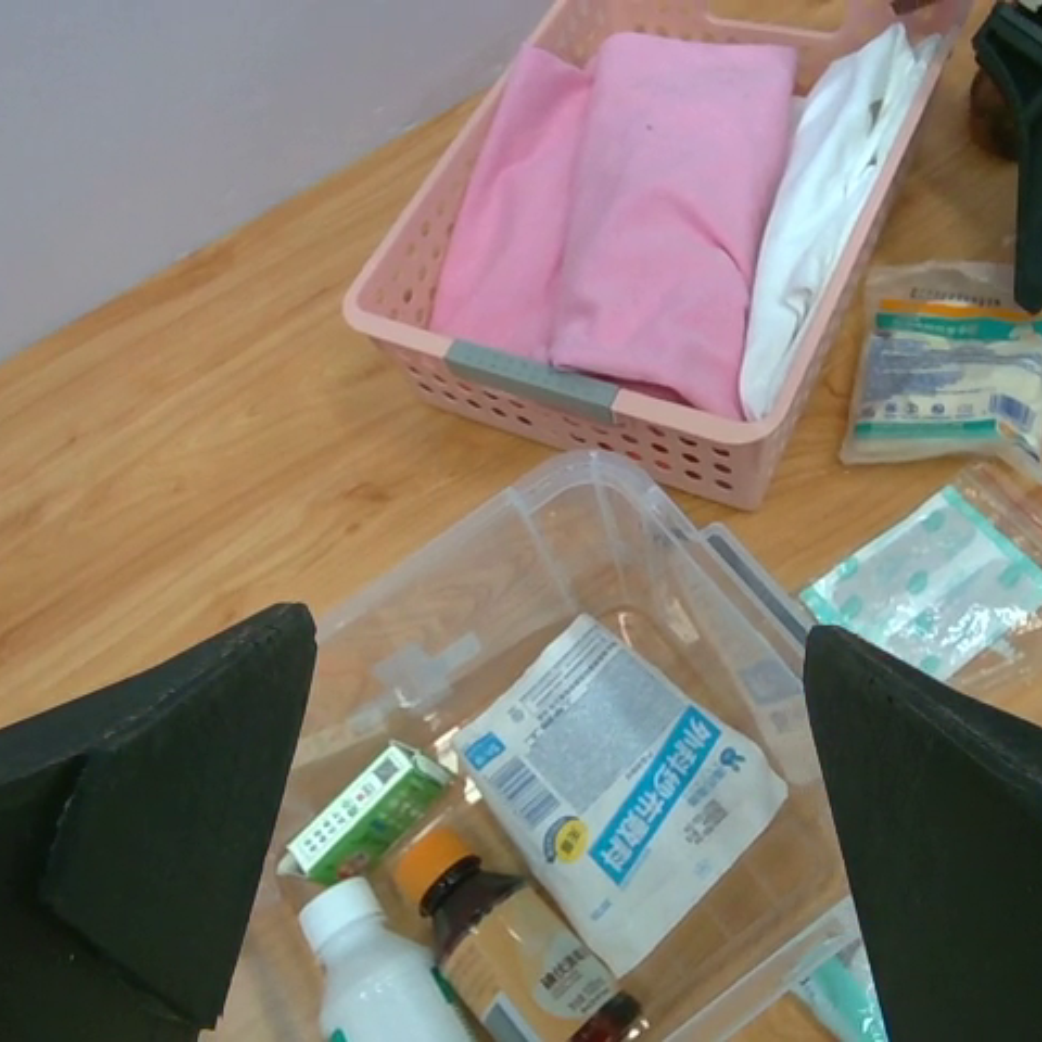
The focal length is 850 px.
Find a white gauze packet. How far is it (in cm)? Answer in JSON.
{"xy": [628, 797], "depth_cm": 33.1}
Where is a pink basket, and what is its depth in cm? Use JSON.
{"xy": [615, 413], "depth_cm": 34.2}
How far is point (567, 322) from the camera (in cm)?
36.8
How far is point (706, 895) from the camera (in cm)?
32.9
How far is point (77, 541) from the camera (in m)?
0.462
